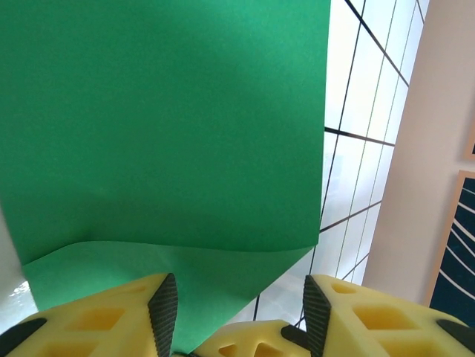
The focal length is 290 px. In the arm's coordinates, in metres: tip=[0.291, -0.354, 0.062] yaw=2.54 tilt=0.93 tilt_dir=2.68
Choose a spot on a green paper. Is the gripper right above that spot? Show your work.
Green paper: at (162, 122)
Where the gripper would land: (151, 242)
Offset right in the picture ≈ 0.014 m
Offset up in the picture ≈ 0.046 m
Picture right, in the arm's axes = (cos(yaw), sin(yaw)) = (cos(2.54), sin(2.54)) = (-0.824, 0.566)
Picture up, in the arm's axes = (-sin(yaw), cos(yaw)) = (-0.566, -0.824)
Move = offset right * picture right + offset up * picture up = 0.014 * (-0.824, 0.566) + 0.046 * (-0.566, -0.824) = (-0.038, -0.030) m
Goal = tip + move = (0.291, -0.354) + (-0.038, -0.030) = (0.253, -0.384) m
Length of the move = sqrt((-0.038)^2 + (-0.030)^2) = 0.048 m
Lined up (within 0.02 m)? 0.048 >= 0.02, so no
